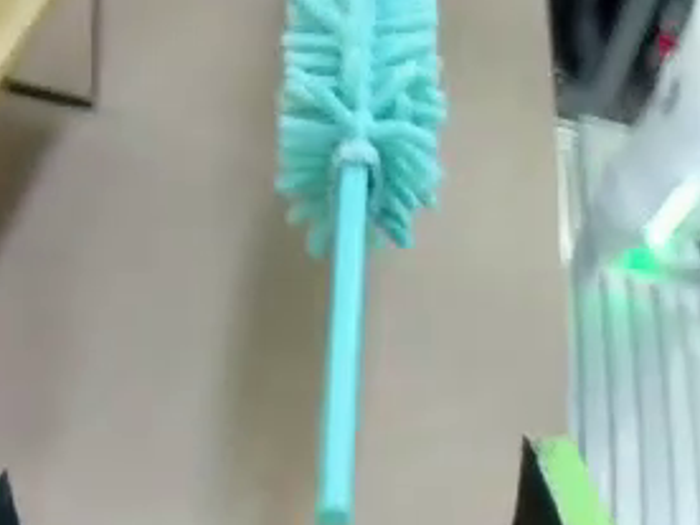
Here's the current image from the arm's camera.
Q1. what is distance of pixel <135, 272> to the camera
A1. That's 0.618 metres.

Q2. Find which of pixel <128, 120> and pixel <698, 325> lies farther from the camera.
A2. Pixel <698, 325>, I'd say.

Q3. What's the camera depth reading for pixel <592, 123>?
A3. I'd say 1.084 metres.

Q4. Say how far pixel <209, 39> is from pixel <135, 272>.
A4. Around 0.281 metres, point to point.

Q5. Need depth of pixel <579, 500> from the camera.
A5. It's about 0.124 metres away.

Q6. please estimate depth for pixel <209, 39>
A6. 0.805 metres or so.

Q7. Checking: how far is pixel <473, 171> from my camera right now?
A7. 0.765 metres, roughly.

